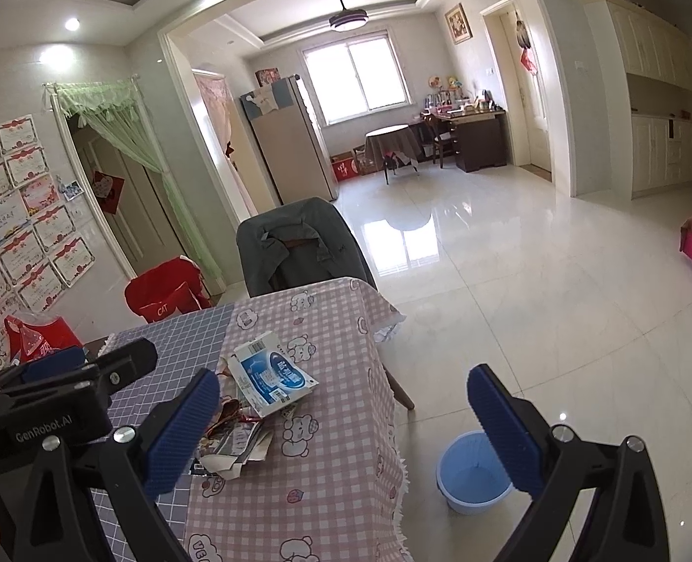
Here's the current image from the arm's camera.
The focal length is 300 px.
Estimate how far the spot at (470, 154) lies from the spot at (148, 230) in the physical scene. (Unit: metres) Approximately 3.70 meters.
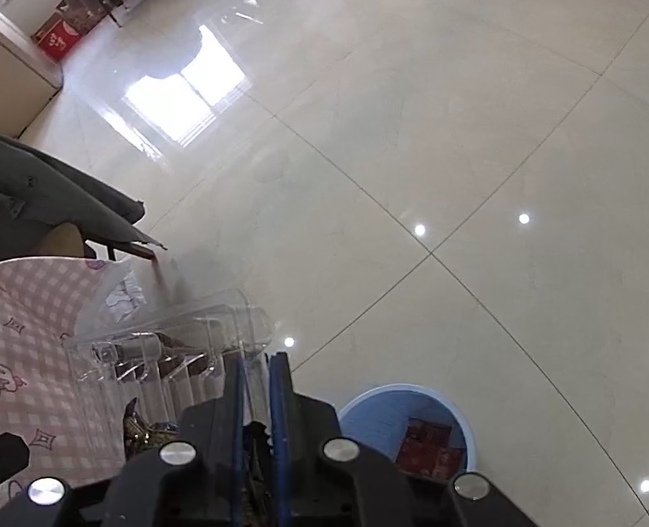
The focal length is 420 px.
Estimate how far the spot at (443, 66) lies from the spot at (67, 228) in the physical scene. (Unit: metres) Approximately 1.23 meters.
